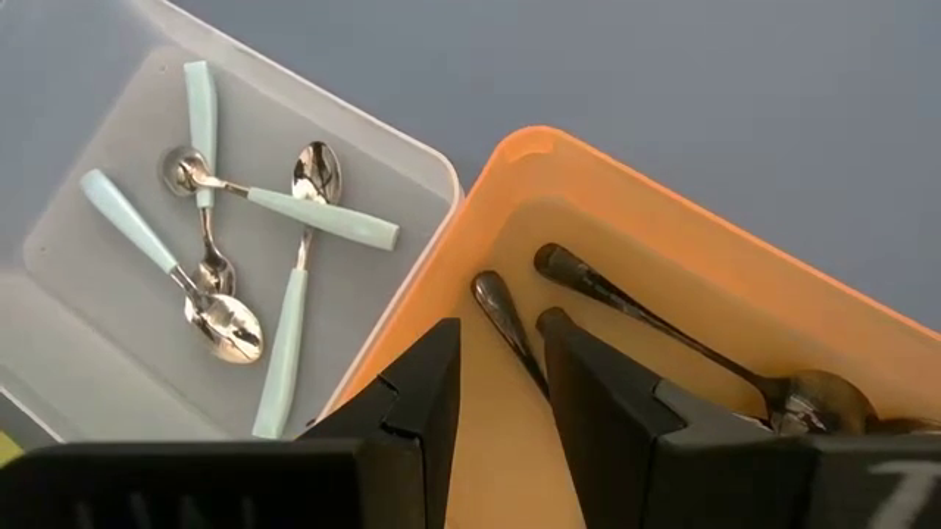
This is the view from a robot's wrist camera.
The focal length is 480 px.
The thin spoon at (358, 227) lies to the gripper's left.
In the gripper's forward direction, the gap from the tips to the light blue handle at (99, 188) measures eighteen centimetres.
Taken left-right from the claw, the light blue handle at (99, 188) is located twenty-three centimetres left.
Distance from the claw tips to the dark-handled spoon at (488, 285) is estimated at thirteen centimetres.
